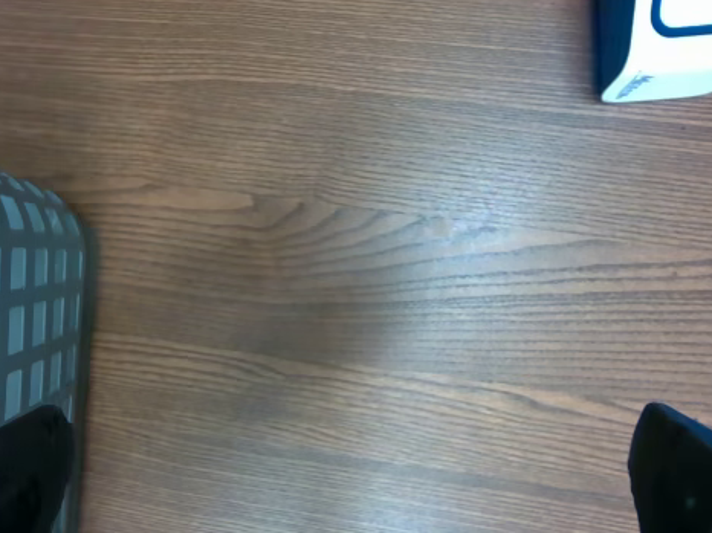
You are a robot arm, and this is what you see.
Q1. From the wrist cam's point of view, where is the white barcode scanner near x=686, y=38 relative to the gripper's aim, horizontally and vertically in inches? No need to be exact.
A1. Right by 9 in and up by 2 in.

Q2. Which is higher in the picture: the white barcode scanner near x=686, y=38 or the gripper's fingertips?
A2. The white barcode scanner near x=686, y=38.

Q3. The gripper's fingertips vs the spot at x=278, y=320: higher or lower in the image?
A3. Lower.

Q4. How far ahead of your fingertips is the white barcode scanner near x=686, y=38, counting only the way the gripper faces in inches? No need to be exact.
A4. 10 in.

